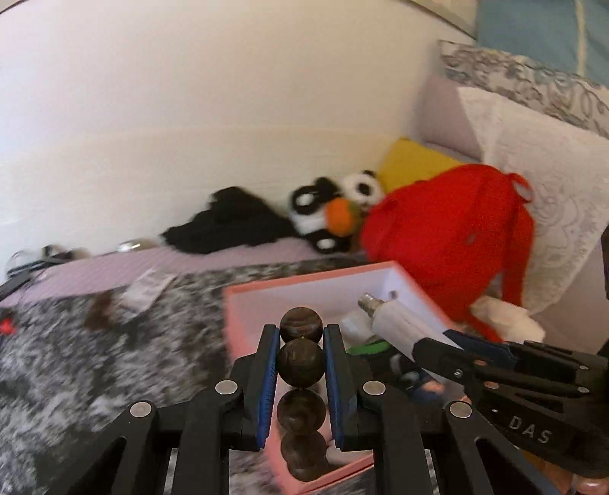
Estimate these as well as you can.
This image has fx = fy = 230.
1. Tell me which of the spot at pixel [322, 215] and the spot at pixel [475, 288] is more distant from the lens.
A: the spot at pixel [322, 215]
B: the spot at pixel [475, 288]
A
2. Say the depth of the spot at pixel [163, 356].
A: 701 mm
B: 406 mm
B
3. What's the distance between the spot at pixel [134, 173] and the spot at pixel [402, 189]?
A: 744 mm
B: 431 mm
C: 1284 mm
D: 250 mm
A
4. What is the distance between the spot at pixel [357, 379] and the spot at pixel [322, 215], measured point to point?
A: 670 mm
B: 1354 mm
A
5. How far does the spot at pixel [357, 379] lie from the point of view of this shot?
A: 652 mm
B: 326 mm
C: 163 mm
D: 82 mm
D
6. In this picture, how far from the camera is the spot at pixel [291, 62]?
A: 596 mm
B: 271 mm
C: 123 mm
A
